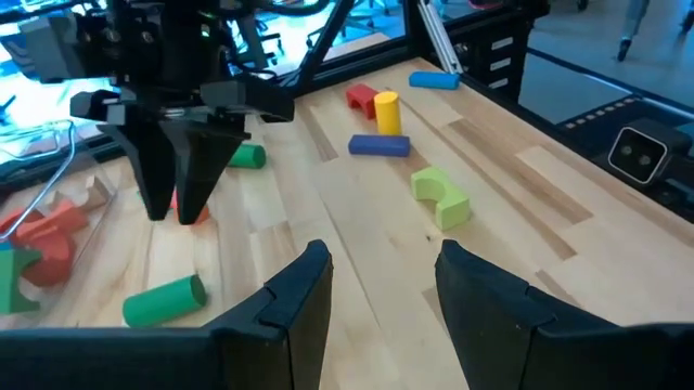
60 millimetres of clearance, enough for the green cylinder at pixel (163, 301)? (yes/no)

Yes.

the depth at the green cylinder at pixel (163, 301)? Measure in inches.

About 11.9 inches.

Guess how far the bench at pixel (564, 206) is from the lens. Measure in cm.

About 32.9 centimetres.

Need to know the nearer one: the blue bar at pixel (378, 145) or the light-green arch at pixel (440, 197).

The light-green arch.

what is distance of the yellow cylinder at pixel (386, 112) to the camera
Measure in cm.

About 43.8 centimetres.

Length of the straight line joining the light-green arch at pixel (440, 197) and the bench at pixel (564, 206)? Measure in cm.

About 11.4 centimetres.

